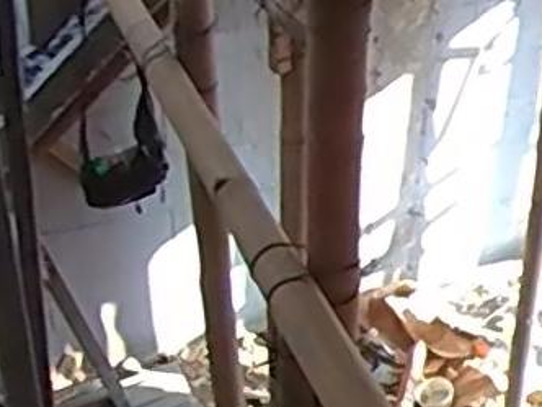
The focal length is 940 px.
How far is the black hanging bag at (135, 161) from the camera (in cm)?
191.1
